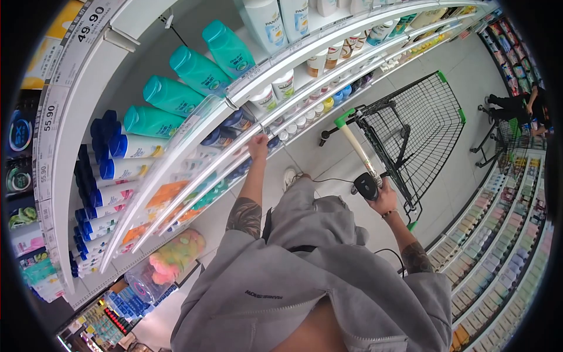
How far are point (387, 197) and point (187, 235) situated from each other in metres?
1.657

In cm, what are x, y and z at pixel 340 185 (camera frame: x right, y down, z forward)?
(45.8, 5.4, 138.8)

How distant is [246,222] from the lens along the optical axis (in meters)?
0.390

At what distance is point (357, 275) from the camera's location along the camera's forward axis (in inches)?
11.78

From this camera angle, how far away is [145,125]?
0.225 meters

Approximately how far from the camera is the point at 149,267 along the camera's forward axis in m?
1.067

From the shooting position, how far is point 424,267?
31.2 cm

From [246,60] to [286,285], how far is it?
392 millimetres

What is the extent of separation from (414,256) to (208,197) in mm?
1289

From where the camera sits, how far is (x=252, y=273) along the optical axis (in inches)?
10.78

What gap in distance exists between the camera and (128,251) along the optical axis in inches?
29.31

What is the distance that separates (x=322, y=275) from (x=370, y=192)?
1.120ft

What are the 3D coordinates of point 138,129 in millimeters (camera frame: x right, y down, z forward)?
(-233, -80, 217)

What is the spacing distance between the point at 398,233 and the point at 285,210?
0.388 meters

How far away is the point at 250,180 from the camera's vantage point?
0.501m

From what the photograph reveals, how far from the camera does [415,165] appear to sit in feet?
2.801

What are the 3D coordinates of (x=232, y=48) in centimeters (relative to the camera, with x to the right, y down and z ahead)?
(-7.4, -19.4, 21.2)
